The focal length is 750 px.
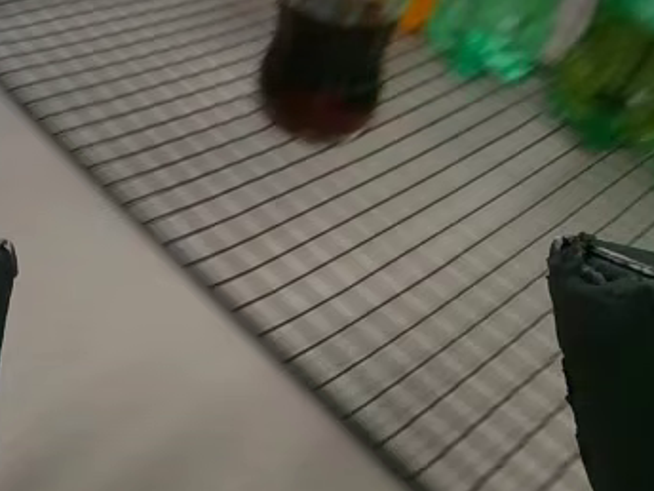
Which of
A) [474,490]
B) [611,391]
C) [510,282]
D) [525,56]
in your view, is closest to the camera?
[611,391]

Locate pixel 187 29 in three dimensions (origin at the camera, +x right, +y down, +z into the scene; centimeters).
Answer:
(-7.2, -11.1, 37.8)

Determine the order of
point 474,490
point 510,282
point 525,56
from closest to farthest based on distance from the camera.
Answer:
point 474,490 < point 510,282 < point 525,56

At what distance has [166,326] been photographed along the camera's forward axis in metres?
0.237

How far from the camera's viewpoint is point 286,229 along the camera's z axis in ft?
0.933

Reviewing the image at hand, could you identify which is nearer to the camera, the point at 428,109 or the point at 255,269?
the point at 255,269

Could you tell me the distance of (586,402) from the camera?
0.315 feet

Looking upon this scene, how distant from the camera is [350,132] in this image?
1.065 ft

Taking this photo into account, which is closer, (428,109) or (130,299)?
(130,299)

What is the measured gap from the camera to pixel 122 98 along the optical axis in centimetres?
32.0

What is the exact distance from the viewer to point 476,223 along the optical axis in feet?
1.038

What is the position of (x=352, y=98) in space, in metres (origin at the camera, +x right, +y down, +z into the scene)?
(0.010, -0.060, 0.311)

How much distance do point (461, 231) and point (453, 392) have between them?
81 mm

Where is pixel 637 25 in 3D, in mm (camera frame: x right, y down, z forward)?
(130, -93, 336)

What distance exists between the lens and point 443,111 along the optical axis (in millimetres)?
374

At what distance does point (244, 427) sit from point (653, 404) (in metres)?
0.152

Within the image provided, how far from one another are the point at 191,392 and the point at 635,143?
0.252m

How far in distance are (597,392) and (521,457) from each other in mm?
156

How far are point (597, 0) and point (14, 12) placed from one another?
0.275 meters

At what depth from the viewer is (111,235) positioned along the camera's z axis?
0.260m

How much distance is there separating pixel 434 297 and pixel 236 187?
8.5 centimetres

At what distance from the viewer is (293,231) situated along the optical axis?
0.285m

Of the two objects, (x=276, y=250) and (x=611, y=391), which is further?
(x=276, y=250)
